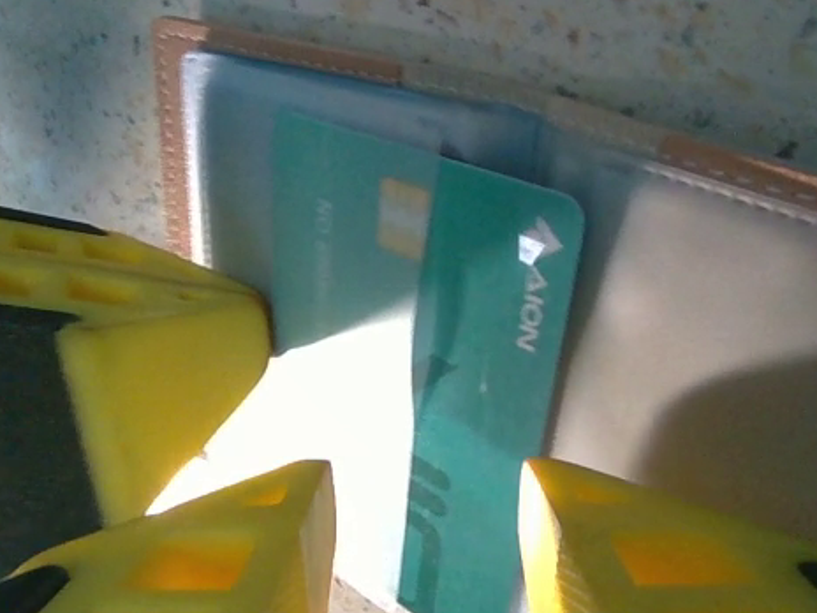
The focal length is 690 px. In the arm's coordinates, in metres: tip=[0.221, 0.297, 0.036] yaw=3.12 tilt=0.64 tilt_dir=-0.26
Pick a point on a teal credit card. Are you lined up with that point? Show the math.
Teal credit card: pixel (493, 391)
Spot straight below the gripper: (493, 432)
Gap right in the picture ~ 0.000 m
Gap up in the picture ~ 0.007 m
Picture right, in the arm's axes = (cos(yaw), sin(yaw)) = (cos(3.12), sin(3.12)) = (-1.000, 0.022)
Picture up, in the arm's axes = (-sin(yaw), cos(yaw)) = (-0.022, -1.000)
Move = gap right * picture right + gap up * picture up = 0.000 * (-1.000, 0.022) + 0.007 * (-0.022, -1.000) = (0.000, -0.007) m
Target = tip + move = (0.221, 0.297) + (0.000, -0.007) = (0.221, 0.290) m
Distance to move = sqrt(0.000**2 + (-0.007)**2) = 0.007 m
Lined up (within 0.02 m)? 0.007 < 0.02, so yes
